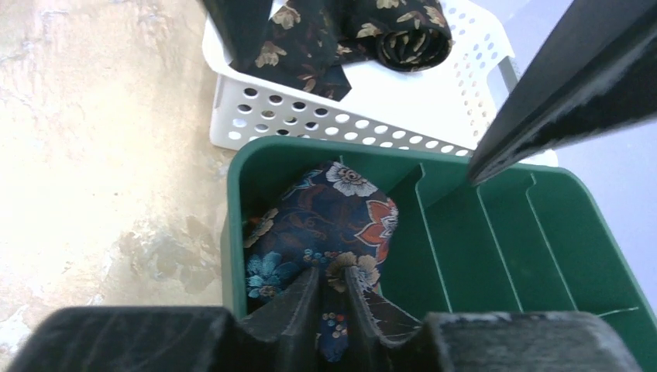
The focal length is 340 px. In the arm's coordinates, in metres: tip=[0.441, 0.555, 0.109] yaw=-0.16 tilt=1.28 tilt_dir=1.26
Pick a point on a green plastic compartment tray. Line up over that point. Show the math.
Green plastic compartment tray: at (525, 252)
Where the gripper would land: (328, 273)
Offset right in the picture ≈ 0.204 m
Offset up in the picture ≈ 0.051 m
Picture right, in the arm's axes = (cos(yaw), sin(yaw)) = (cos(-0.16), sin(-0.16)) = (0.987, -0.159)
Picture up, in the arm's axes = (-sin(yaw), cos(yaw)) = (0.159, 0.987)
Move = offset right × picture right + offset up × picture up = 0.204 × (0.987, -0.159) + 0.051 × (0.159, 0.987) = (0.209, 0.018) m
Target = tip + move = (0.441, 0.555) + (0.209, 0.018) = (0.650, 0.573) m
Length of the move = √(0.209² + 0.018²) = 0.210 m
Lined up before the move (within 0.02 m)? 0.210 ≥ 0.02, so no
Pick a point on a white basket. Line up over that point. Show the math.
White basket: at (425, 110)
Where the gripper would land: (328, 273)
Offset right in the picture ≈ 0.159 m
Offset up in the picture ≈ 0.223 m
Picture right, in the arm's axes = (cos(yaw), sin(yaw)) = (cos(-0.16), sin(-0.16)) = (0.987, -0.159)
Picture up, in the arm's axes = (-sin(yaw), cos(yaw)) = (0.159, 0.987)
Move = offset right × picture right + offset up × picture up = 0.159 × (0.987, -0.159) + 0.223 × (0.159, 0.987) = (0.192, 0.195) m
Target = tip + move = (0.441, 0.555) + (0.192, 0.195) = (0.633, 0.750) m
Length of the move = √(0.192² + 0.195²) = 0.274 m
Lined up before the move (within 0.02 m)? 0.274 ≥ 0.02, so no
